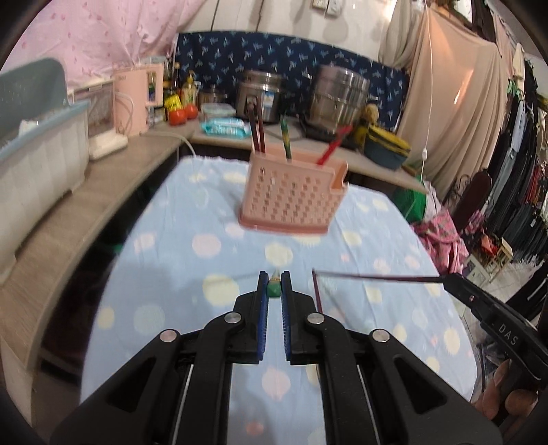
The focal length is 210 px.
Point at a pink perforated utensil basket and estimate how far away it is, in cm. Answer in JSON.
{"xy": [297, 195], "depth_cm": 35.8}
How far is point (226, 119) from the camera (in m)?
0.774
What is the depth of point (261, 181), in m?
0.337
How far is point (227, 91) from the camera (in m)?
1.087
